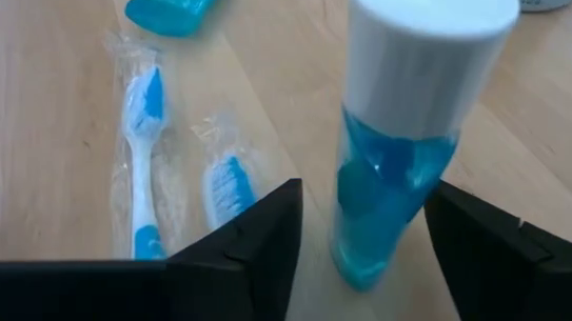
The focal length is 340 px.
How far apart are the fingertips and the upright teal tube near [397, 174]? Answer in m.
0.05

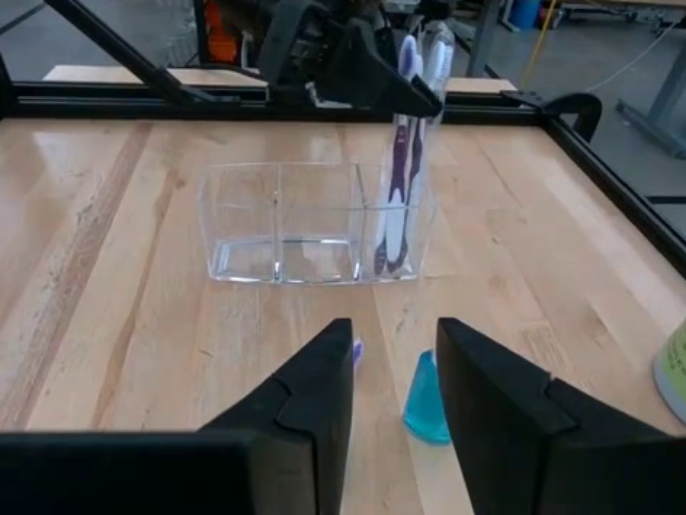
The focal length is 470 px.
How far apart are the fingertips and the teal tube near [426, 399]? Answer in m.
0.20

